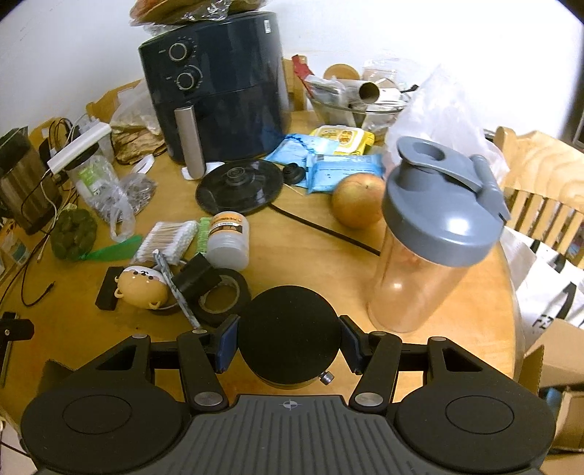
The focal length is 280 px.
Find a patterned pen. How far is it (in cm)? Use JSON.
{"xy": [175, 288], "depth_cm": 28.8}
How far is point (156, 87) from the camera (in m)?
0.355
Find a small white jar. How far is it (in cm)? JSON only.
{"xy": [228, 239], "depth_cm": 30.4}
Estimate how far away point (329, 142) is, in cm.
44.1
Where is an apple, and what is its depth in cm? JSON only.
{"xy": [358, 201], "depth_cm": 33.5}
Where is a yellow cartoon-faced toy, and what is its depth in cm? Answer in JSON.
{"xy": [140, 288], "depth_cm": 27.5}
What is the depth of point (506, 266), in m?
0.310
